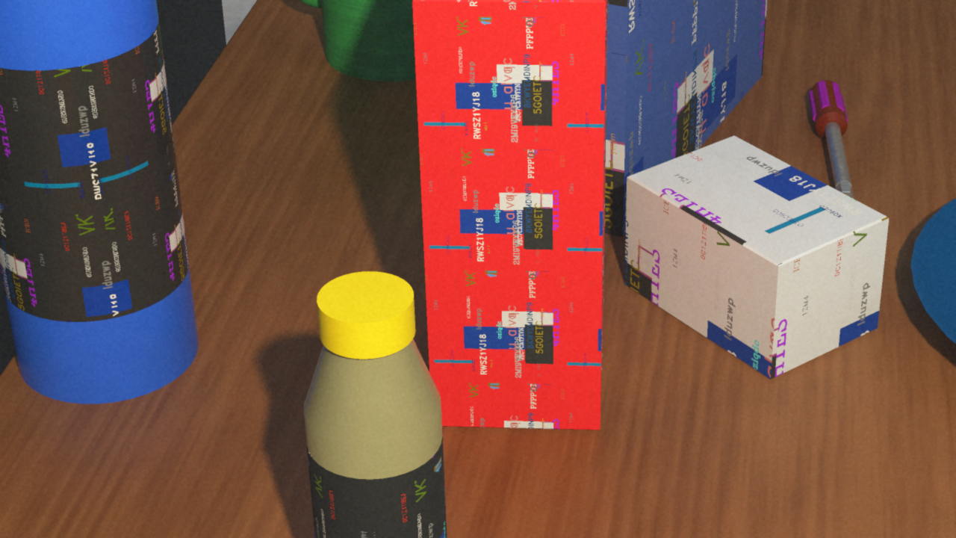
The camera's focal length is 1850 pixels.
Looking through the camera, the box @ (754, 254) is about 74 cm away.
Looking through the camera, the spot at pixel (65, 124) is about 69 cm away.
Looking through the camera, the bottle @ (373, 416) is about 57 cm away.
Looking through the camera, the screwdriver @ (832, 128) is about 92 cm away.
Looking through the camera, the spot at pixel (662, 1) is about 84 cm away.
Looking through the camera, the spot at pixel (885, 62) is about 101 cm away.
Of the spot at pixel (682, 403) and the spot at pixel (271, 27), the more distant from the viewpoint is the spot at pixel (271, 27).
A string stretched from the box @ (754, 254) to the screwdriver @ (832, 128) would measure 20 cm.
